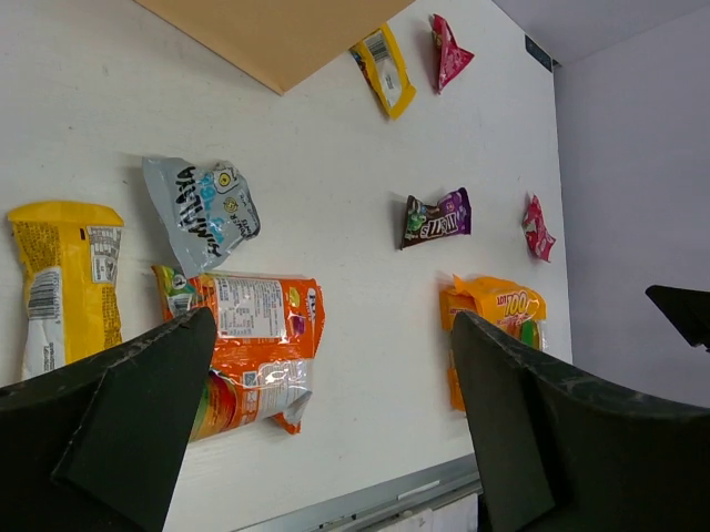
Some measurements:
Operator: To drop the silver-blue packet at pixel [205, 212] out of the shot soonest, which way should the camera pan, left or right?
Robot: Right.
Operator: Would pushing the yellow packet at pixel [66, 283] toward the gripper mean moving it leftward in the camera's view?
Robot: No.
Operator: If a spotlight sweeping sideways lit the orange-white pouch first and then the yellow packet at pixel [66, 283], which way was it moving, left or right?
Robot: Left.
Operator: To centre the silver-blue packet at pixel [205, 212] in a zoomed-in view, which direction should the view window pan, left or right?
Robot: Left.
